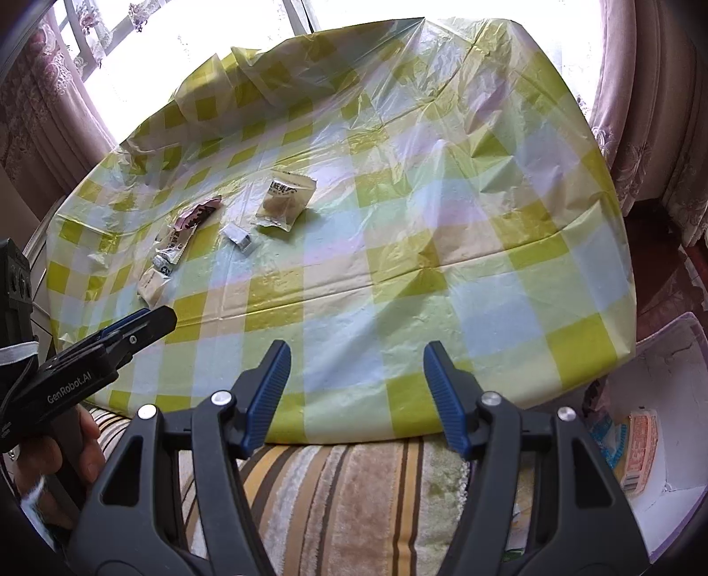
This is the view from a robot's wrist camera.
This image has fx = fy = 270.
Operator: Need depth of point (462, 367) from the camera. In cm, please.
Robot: 15.5 centimetres.
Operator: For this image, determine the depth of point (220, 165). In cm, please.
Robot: 44.7 centimetres.
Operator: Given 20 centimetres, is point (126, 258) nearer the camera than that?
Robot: No.
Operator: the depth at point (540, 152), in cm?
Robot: 18.8 centimetres.
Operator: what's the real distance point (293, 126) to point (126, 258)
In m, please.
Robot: 0.405 metres.
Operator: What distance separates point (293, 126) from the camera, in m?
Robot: 0.450 metres.
